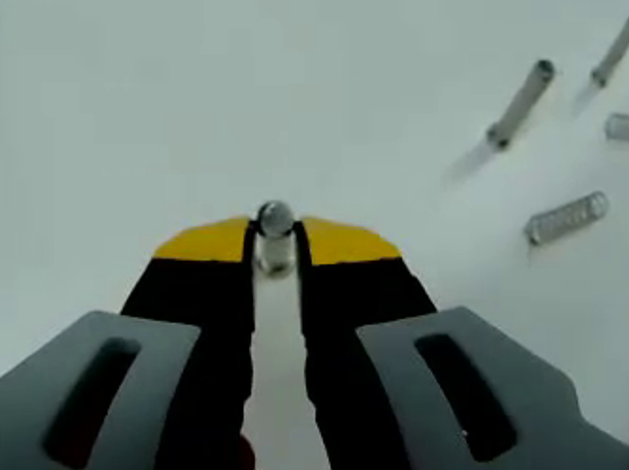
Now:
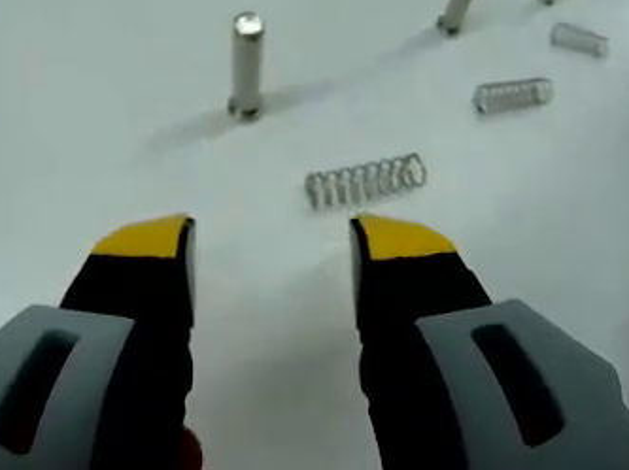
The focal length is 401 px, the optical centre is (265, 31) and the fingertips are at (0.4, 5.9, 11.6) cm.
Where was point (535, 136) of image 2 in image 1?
[590, 252]
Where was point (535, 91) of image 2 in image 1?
[590, 208]
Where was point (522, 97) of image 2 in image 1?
[576, 217]
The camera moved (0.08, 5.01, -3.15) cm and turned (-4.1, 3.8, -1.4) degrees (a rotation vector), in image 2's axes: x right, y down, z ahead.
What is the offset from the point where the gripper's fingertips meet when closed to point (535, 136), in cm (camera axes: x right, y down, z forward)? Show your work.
In image 1: (590, 252)
Lens distortion: too large to triangulate
Estimated depth ≈ 18.2 cm
Right of the camera ≈ 15.1 cm
Down from the camera ≈ 5.9 cm
From the fingertips = (right, down, depth) - fingertips = (15.1, 5.9, 18.2) - (0.4, 5.9, 11.6) = (14.7, 0.0, 6.6) cm
Between the fingers? no
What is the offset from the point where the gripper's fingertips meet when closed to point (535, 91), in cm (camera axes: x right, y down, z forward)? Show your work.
In image 1: (590, 208)
Lens distortion: too large to triangulate
Estimated depth ≈ 19.2 cm
Right of the camera ≈ 15.6 cm
Down from the camera ≈ 3.5 cm
From the fingertips = (right, down, depth) - fingertips = (15.6, 3.5, 19.2) - (0.4, 5.9, 11.6) = (15.2, -2.4, 7.6) cm
Between the fingers? no
